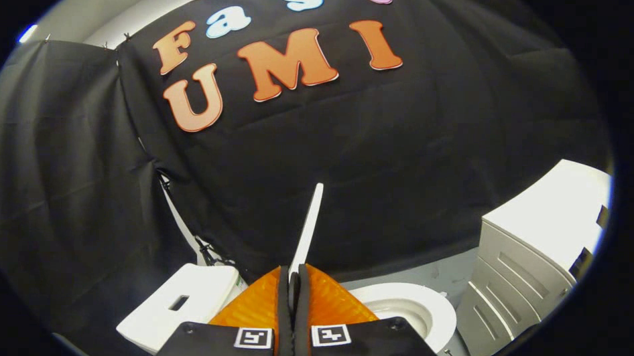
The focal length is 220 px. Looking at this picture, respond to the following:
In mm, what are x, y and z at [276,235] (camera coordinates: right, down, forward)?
(-217, 365, 1150)

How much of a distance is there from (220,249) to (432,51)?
5.945 ft

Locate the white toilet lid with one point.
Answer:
[309,225]

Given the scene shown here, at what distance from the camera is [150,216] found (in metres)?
0.877

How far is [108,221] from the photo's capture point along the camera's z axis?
602mm

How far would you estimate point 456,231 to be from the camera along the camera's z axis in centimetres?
108.3

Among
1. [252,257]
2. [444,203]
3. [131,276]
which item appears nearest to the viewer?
[131,276]

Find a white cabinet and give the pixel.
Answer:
(534,251)

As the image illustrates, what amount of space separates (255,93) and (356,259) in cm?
112.9

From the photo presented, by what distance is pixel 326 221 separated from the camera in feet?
3.554

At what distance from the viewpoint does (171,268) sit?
0.866 metres

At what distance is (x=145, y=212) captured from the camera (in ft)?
2.802

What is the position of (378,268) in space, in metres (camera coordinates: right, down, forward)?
(0.374, 0.602, 1.161)

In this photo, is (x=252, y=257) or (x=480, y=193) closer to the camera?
(x=480, y=193)

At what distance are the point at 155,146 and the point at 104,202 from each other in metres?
0.506

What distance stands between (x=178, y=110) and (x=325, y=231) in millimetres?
1073

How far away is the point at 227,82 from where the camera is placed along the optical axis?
2.893ft

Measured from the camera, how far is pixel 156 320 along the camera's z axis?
0.276 metres

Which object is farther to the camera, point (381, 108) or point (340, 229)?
point (340, 229)
